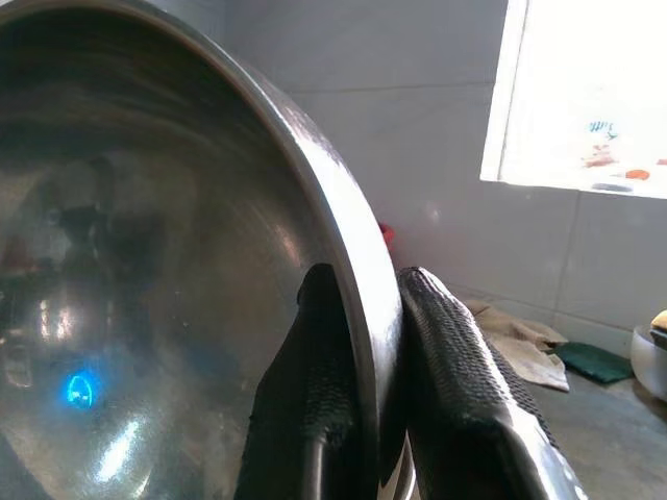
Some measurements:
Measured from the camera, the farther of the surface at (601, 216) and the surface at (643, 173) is the surface at (643, 173).
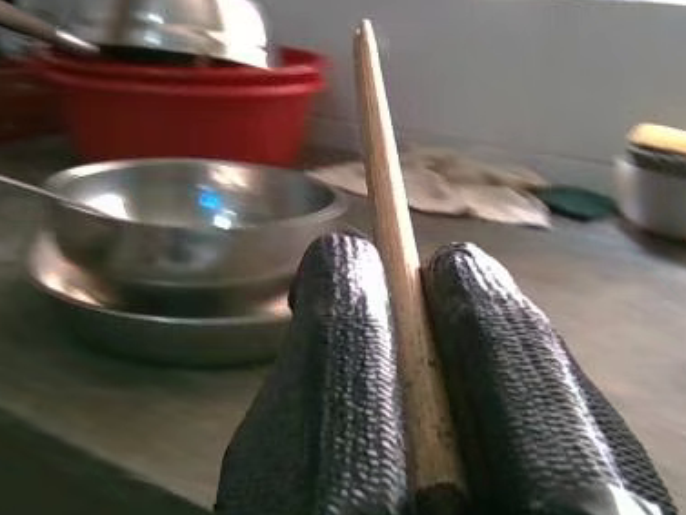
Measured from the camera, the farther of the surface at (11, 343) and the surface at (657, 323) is the surface at (657, 323).
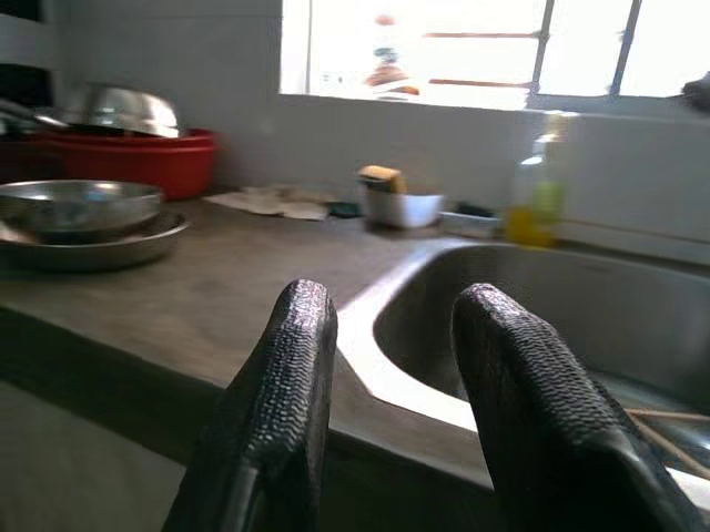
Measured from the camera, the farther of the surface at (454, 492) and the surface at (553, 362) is the surface at (454, 492).
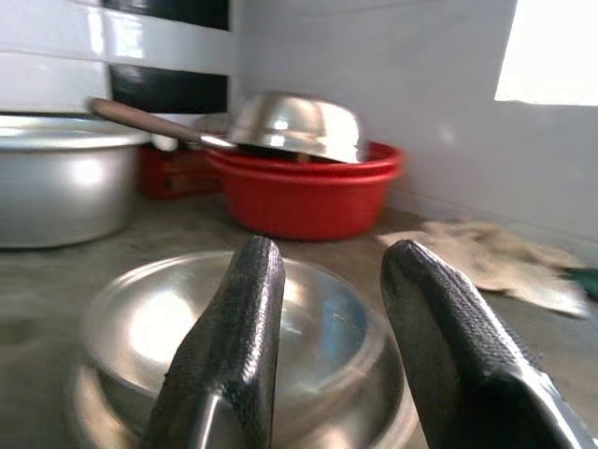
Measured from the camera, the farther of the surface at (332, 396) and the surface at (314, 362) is the surface at (314, 362).
